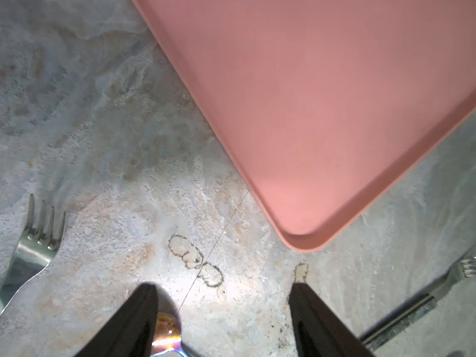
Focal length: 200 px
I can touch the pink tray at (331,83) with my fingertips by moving 9.7 centimeters right, 7.5 centimeters up and 13.7 centimeters forward.
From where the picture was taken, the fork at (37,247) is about 14.6 centimeters away.
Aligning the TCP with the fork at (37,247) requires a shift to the left.
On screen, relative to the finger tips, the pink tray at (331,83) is higher.
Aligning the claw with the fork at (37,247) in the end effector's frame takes 13.4 centimeters left and 2.0 centimeters down.
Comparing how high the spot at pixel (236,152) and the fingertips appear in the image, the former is higher.
